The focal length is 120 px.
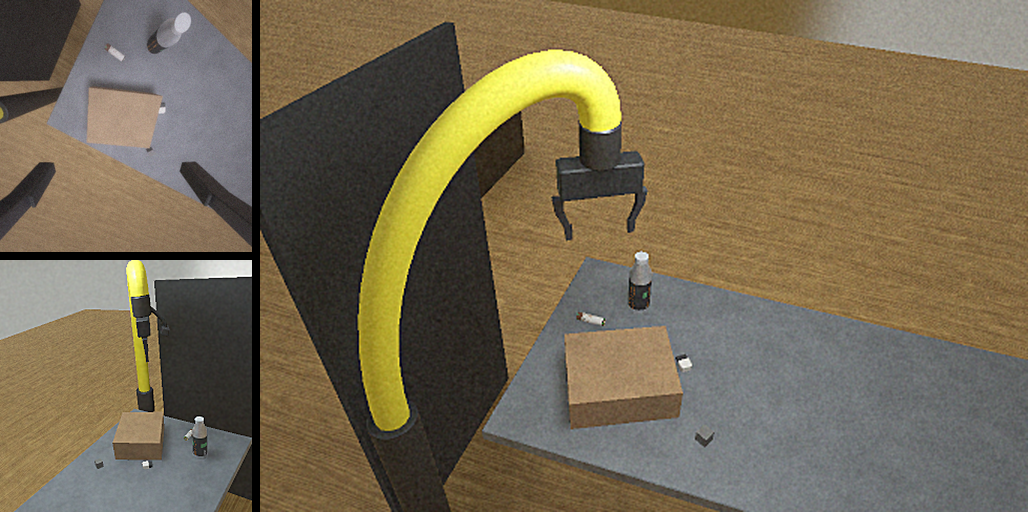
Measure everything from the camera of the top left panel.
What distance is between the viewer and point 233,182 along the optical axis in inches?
25.19

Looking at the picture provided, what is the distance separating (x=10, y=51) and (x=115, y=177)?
1330 mm

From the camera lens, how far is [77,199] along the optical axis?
1.414 metres

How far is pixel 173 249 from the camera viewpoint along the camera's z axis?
2.009 m

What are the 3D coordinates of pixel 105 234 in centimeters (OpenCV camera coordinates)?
(-29.4, 155.5, 171.3)

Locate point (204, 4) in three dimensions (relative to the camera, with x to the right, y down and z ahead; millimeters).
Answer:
(538, -841, 898)

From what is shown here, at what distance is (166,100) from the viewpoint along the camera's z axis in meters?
0.450

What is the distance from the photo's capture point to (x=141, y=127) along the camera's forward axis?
1.274ft

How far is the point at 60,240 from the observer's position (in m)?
1.665

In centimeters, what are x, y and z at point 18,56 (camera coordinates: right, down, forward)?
(-50.1, -32.8, 51.1)

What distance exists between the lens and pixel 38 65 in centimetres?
69.1

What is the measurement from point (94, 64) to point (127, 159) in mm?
387

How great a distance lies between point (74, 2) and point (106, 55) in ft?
2.240

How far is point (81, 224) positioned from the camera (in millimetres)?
1582

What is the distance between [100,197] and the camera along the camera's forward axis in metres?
1.446

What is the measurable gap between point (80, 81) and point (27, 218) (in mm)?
2060
